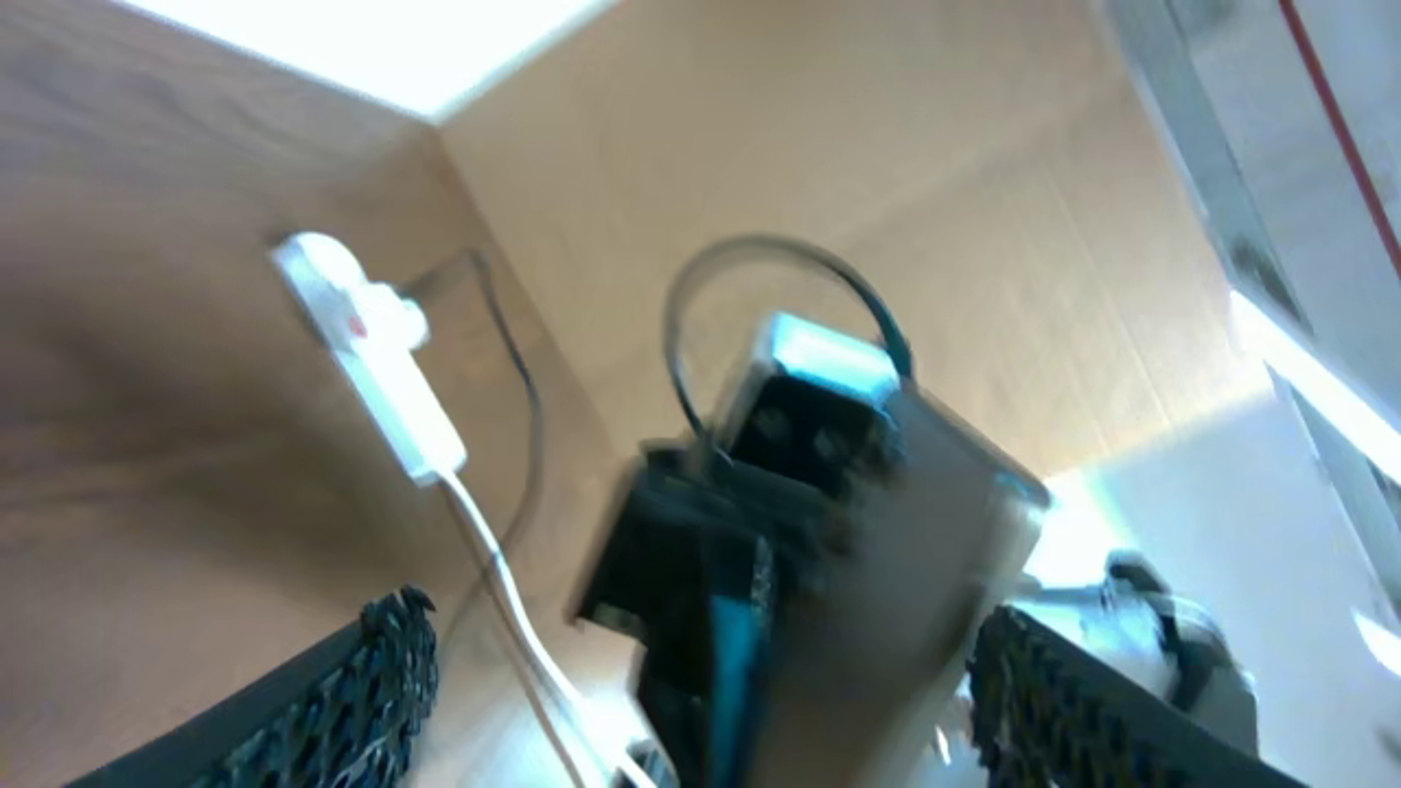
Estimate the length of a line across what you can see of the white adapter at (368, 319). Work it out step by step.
Physical size ≈ 21.4 cm
Endpoints: (314, 232), (459, 464)
Size in pixels = √((459 − 314)² + (464 − 232)²) = 274 px
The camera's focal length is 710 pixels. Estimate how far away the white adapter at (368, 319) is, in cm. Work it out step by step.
Distance = focal length × physical size ÷ size in pixels = 710 × 21.4 ÷ 274 = 55.5 cm
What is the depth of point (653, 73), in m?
0.883
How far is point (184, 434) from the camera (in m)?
0.402
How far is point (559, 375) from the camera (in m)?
0.953
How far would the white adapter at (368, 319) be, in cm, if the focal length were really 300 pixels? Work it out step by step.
Distance = focal length × physical size ÷ size in pixels = 300 × 21.4 ÷ 274 = 23.4 cm
